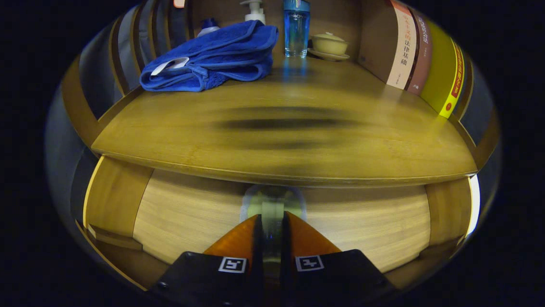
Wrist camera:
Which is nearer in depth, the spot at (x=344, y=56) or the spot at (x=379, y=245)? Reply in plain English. The spot at (x=379, y=245) is closer.
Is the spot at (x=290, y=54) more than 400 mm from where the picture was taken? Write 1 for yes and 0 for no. 0
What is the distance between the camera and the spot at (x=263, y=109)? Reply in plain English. It's about 117 mm away.
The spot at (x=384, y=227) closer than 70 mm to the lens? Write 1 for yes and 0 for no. 0
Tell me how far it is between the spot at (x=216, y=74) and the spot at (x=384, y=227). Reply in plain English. The distance is about 302 mm.
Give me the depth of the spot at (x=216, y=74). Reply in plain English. Maybe 140 mm.
